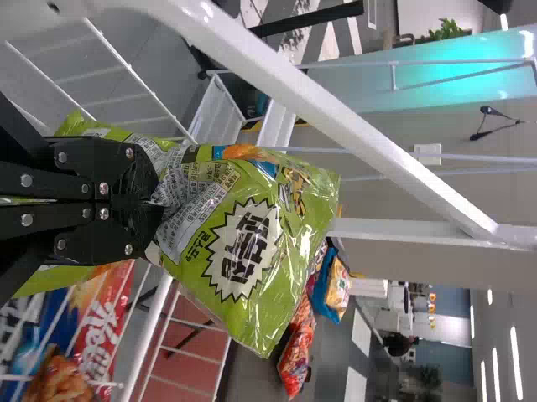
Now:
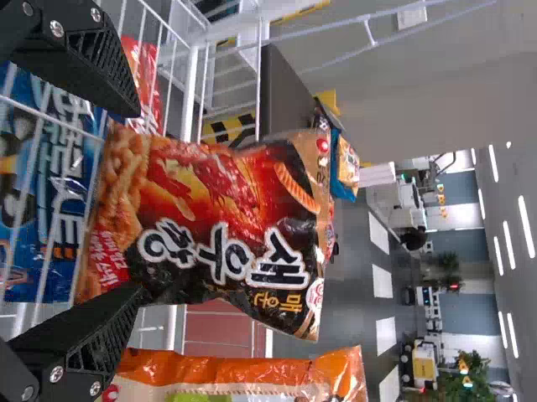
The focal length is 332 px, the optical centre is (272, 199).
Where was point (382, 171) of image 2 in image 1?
[374, 285]
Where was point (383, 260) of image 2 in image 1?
[361, 362]
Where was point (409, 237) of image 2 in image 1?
[392, 342]
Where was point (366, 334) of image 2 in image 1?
out of view
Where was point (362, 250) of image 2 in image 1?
[341, 349]
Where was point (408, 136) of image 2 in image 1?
[405, 262]
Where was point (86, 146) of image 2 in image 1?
[18, 364]
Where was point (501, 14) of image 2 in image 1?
[510, 179]
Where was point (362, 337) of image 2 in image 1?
out of view
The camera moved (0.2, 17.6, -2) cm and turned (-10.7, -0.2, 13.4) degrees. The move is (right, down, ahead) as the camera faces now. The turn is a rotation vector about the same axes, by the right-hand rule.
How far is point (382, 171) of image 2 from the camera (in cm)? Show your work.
In image 1: (374, 285)
Lens distortion: small
With the camera's turn undone = (374, 285) rotated by (10.7, 0.2, -13.4) degrees = (383, 197)
Parallax in y = 197 - 171 = 26 px
Pixels from centre = 197 - 199 = -2 px
Depth = (focal length × move down - pixels from centre × move ahead) / parallax = (332 × 17.6 - (-2) × (-2)) / 26 = (5843.2 - 4) / 26 = 5839.2 / 26 = 224.6 cm
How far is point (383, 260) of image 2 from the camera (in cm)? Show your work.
In image 1: (361, 362)
Lens distortion: small
With the camera's turn undone = (361, 362) rotated by (10.7, 0.2, -13.4) degrees = (383, 268)
Parallax in y = 268 - 260 = 8 px, too small to triangulate
Depth ≈ 630.7 cm
